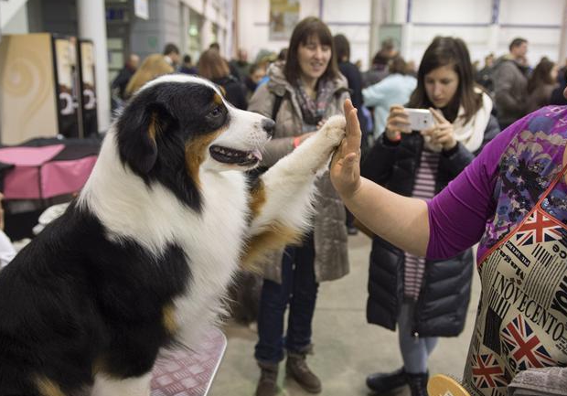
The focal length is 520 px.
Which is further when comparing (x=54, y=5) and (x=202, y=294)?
(x=54, y=5)

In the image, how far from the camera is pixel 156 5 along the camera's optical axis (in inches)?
430

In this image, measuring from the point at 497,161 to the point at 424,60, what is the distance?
1.32 meters

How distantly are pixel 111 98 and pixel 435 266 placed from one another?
7.31m

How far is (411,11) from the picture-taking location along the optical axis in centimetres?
2072

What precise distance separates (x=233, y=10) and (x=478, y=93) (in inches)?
812

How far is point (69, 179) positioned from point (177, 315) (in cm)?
253

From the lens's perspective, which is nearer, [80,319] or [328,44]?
[80,319]

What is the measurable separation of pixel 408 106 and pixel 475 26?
2028 centimetres

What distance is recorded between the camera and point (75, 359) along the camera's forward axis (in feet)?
4.26

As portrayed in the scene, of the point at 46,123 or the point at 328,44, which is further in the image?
the point at 46,123

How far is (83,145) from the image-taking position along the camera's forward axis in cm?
416

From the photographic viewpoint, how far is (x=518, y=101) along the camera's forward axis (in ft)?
19.3

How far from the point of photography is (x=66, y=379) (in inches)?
51.0

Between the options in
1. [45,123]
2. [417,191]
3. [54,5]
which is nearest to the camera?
[417,191]

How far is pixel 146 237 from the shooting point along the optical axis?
52.5 inches

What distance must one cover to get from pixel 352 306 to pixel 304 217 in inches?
96.9

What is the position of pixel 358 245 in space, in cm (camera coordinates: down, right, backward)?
(49, 77, -534)

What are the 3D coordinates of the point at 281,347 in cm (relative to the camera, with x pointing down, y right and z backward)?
(84, -1, -286)

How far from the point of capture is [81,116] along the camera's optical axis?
635 centimetres

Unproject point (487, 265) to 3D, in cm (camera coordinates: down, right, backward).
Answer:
(14, 43, -108)

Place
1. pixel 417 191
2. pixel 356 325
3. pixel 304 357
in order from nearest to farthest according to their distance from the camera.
1. pixel 417 191
2. pixel 304 357
3. pixel 356 325

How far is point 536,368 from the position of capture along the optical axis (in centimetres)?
99
